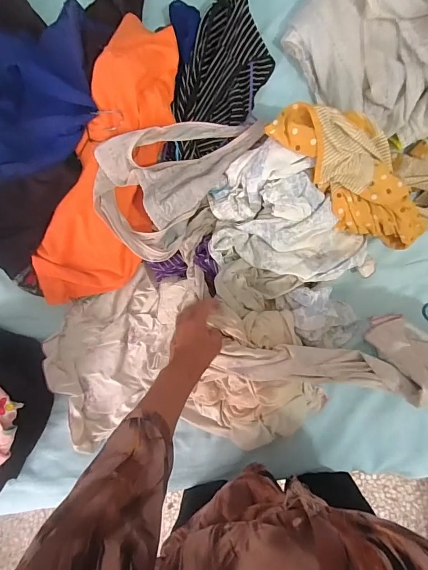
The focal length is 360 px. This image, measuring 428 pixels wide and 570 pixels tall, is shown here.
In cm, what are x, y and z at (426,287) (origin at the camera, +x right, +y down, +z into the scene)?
(40.3, 0.5, 67.5)

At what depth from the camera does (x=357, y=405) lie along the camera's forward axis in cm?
67.8

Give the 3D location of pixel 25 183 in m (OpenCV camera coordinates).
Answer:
(-0.340, -0.183, 0.645)

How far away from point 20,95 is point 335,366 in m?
0.739

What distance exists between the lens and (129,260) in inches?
26.46

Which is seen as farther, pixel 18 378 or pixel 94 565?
pixel 18 378

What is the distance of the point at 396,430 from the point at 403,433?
14 mm

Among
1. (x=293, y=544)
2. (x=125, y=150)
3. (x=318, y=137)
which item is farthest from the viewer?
(x=125, y=150)

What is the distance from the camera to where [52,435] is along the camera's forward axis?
0.741m

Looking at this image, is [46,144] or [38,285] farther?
[38,285]

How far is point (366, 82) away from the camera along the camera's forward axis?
0.610 meters

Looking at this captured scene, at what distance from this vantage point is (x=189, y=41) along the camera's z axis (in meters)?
0.631

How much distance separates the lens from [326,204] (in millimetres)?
590

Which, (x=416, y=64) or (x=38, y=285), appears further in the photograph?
(x=38, y=285)

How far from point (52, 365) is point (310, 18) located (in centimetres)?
78.7

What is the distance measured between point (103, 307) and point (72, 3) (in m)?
0.564

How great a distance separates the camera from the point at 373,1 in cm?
57.4

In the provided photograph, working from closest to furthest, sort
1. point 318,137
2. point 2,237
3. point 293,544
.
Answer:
point 293,544 < point 318,137 < point 2,237

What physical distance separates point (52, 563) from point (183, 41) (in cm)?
73.7

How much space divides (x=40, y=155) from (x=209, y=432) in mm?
608

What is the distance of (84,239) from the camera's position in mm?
679

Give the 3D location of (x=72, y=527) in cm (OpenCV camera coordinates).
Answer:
(-11.3, 19.4, 28.4)

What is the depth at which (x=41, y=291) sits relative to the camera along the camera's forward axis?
0.721 m
